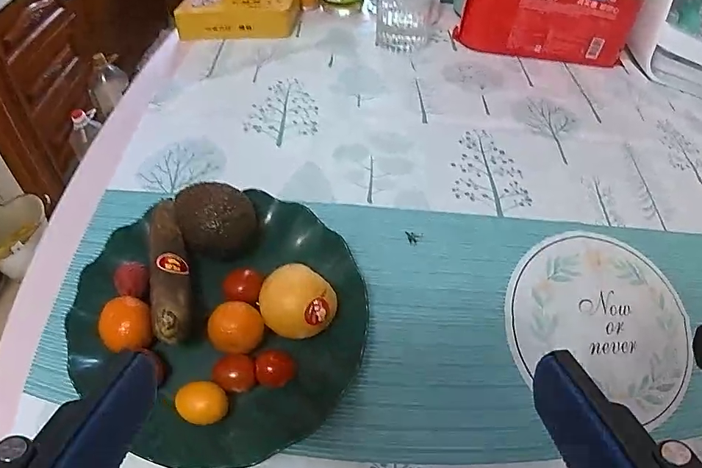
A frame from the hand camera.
Q1. Suppose a tracker confused the two and placed the avocado @ [217, 216] at the white appliance @ [686, 47]'s location. In the image, is its error toward the right or left?
A: right B: left
A1. A: right

Q2. If I put my fingers on the right side of the white appliance @ [686, 47], from the camera's view, are they between the white appliance @ [686, 47] and the avocado @ [217, 216]?
A: yes B: no
A2. B: no

